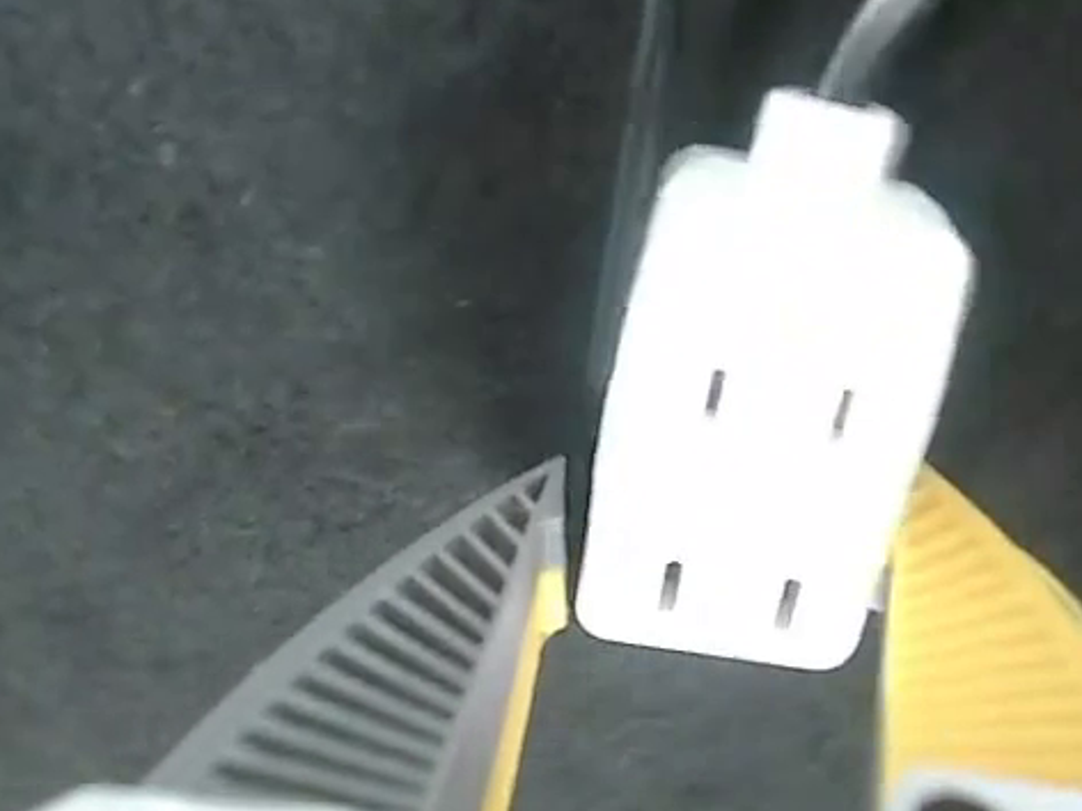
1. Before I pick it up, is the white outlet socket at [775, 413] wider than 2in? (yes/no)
No
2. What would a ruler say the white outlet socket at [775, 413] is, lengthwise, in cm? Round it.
6cm
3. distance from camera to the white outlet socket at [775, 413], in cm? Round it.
9cm
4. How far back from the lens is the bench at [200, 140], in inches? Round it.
4in
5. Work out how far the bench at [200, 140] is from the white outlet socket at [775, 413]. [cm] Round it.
6cm
